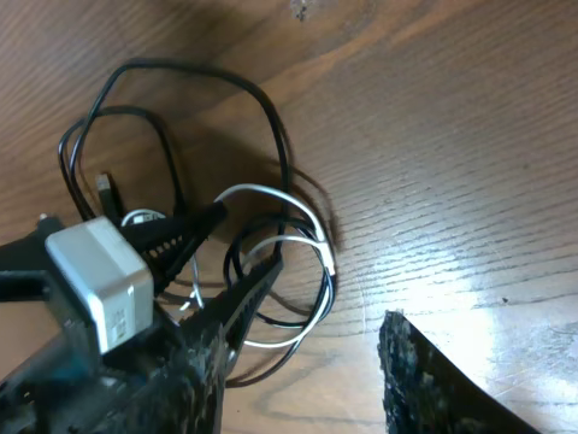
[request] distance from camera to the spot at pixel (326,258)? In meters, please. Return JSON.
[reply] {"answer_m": 0.265}
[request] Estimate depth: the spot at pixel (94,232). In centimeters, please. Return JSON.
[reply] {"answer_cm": 16.2}
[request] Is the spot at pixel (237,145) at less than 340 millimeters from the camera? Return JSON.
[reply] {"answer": true}
